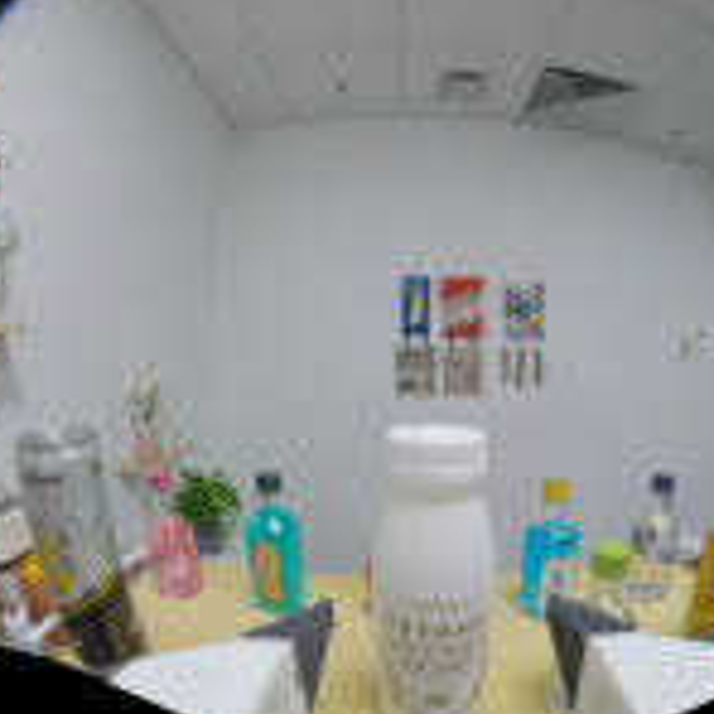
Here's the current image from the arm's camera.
How far off is the white milk bottle at (431, 576) from whoever took this picture? [centimeters] Format: JSON
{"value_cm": 13.5}
depth from camera for the teal bottle at (272, 542)
[centimeters] Format: JSON
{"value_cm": 25.7}
what depth is the pink bottle at (171, 552) at
[centimeters] Format: JSON
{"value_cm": 26.9}
Guess how far the point at (590, 253) is from the lens. [centimeters] Format: JSON
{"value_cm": 186.0}
